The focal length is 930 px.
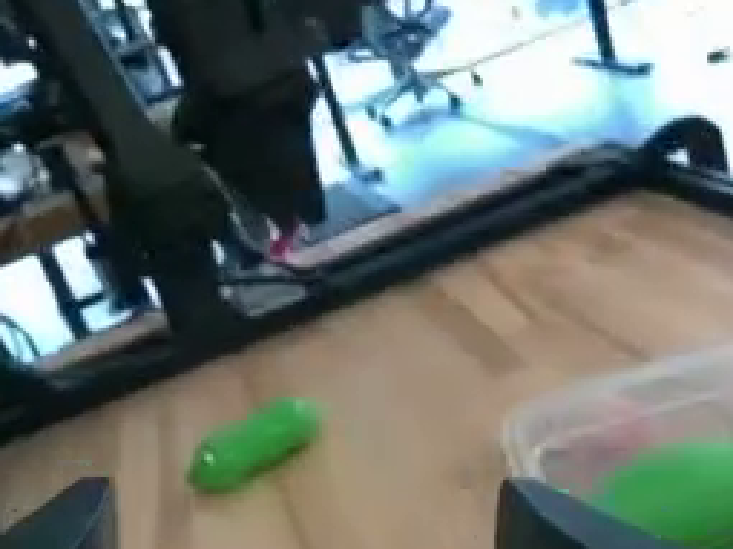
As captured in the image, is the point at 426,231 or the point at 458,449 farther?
the point at 426,231

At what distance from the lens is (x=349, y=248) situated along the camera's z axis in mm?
822

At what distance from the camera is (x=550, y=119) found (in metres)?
3.709

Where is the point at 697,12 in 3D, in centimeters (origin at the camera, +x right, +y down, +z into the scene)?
(140.8, -111.9, 437.7)

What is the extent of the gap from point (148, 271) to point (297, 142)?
25.4 cm

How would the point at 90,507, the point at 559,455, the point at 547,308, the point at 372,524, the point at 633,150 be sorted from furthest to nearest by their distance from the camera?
the point at 633,150, the point at 547,308, the point at 372,524, the point at 559,455, the point at 90,507

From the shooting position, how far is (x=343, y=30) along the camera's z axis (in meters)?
0.550

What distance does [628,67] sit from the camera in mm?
4181

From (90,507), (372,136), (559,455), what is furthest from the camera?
(372,136)

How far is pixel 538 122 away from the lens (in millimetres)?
3741

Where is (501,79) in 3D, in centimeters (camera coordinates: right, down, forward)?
(60.2, -89.0, 453.2)

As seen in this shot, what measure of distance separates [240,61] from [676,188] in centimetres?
40.2

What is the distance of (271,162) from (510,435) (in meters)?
0.208

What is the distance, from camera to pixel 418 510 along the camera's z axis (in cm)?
47.0

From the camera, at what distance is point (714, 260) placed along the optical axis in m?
0.630

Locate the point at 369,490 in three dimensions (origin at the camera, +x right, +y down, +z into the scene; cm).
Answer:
(0.1, 11.6, 49.9)

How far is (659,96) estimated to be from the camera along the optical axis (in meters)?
3.763

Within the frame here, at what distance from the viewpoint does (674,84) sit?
3888mm

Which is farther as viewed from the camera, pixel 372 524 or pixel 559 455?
pixel 372 524

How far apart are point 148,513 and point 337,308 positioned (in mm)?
261

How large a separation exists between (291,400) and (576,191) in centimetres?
33.7

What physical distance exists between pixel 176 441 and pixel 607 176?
41.3 cm

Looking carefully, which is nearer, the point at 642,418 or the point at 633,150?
the point at 642,418
